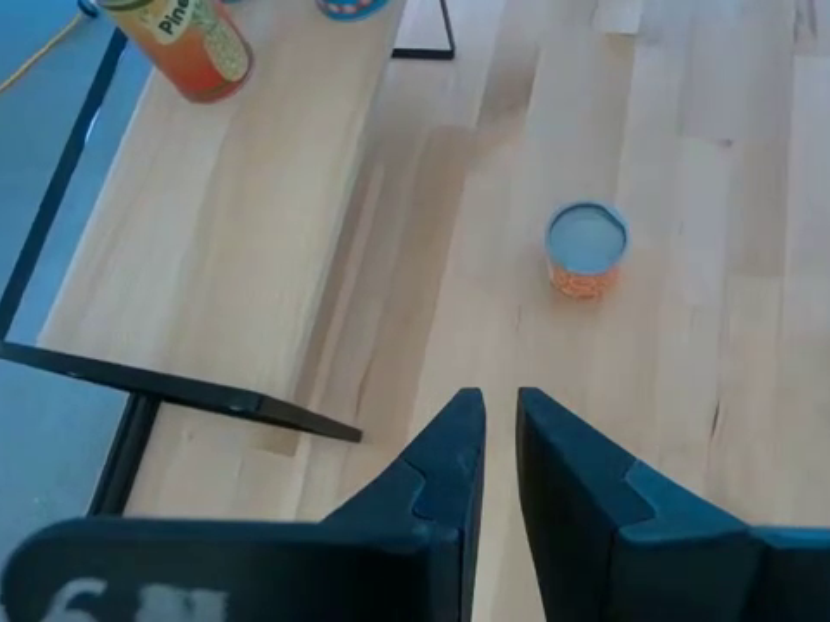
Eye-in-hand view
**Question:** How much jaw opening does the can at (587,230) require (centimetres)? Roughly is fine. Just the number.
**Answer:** 6

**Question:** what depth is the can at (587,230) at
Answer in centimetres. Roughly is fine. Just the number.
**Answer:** 45

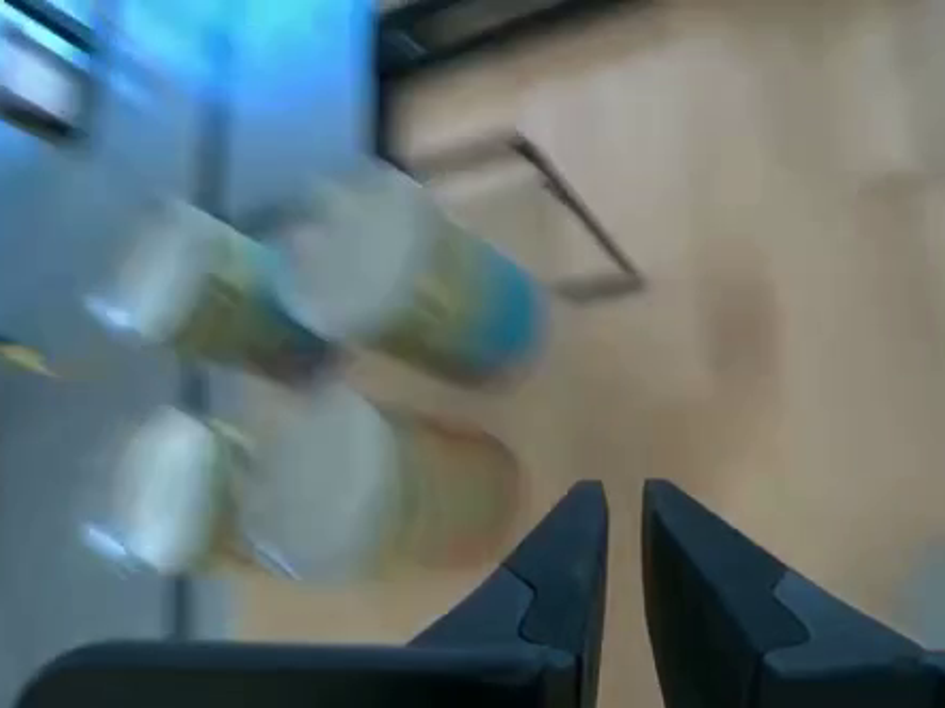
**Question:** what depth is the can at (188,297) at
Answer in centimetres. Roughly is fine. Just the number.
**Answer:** 29

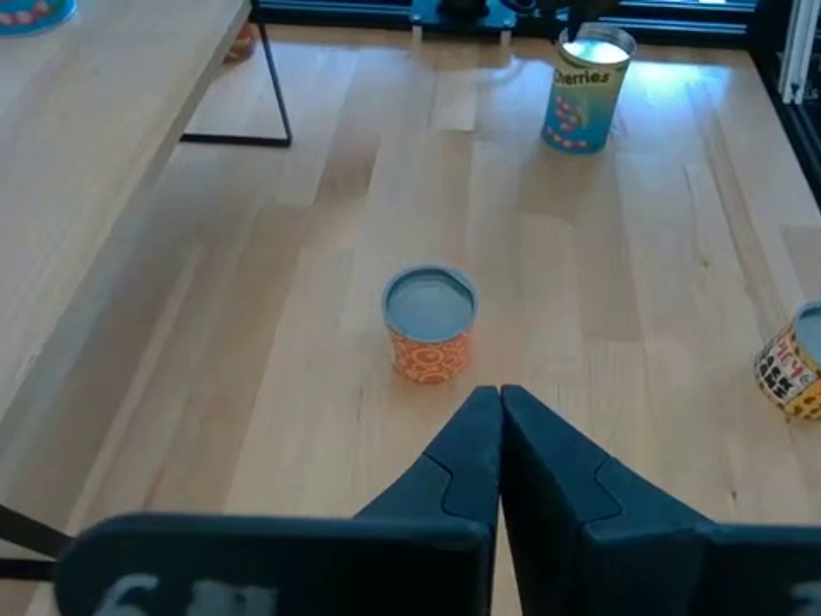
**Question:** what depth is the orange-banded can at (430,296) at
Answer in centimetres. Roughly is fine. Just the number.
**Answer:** 39

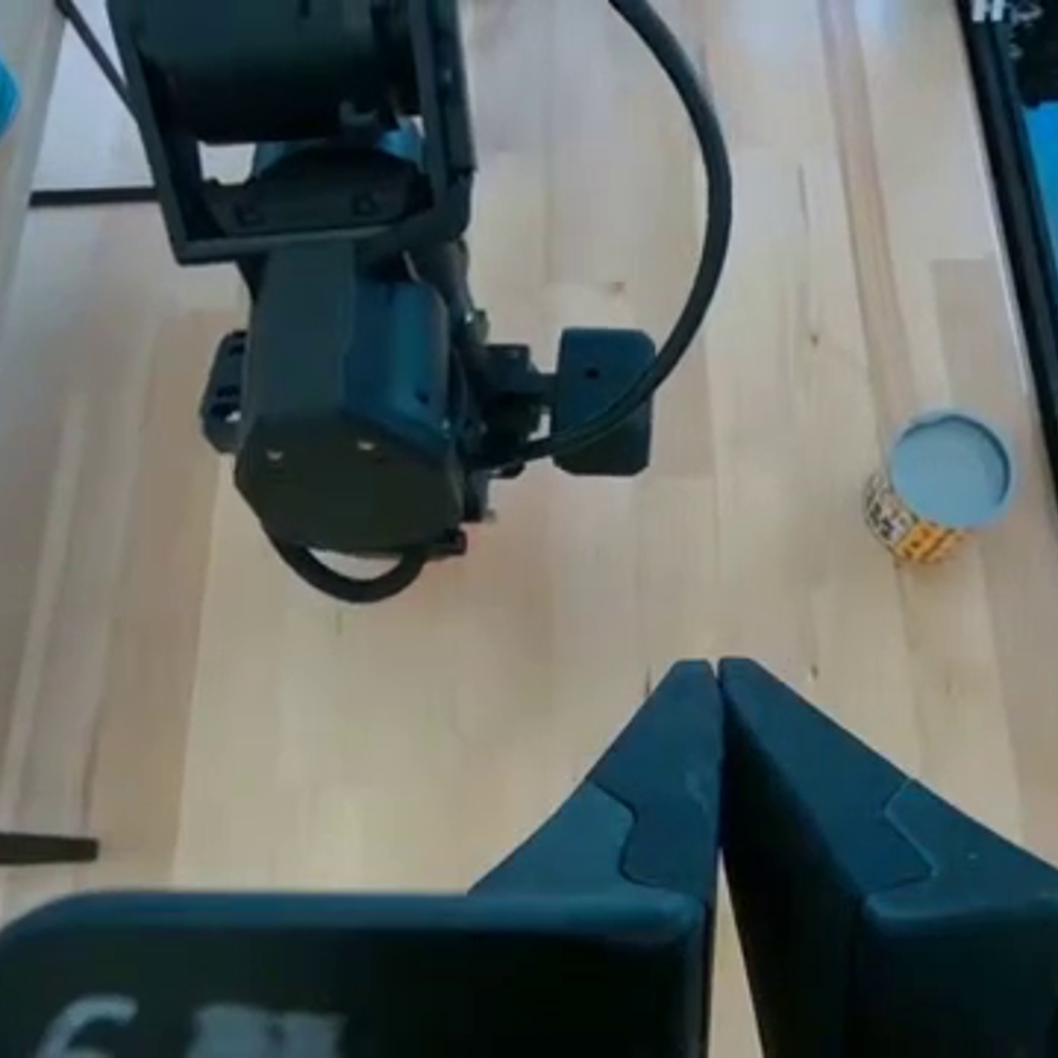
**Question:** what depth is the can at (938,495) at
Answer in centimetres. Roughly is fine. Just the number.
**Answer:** 48

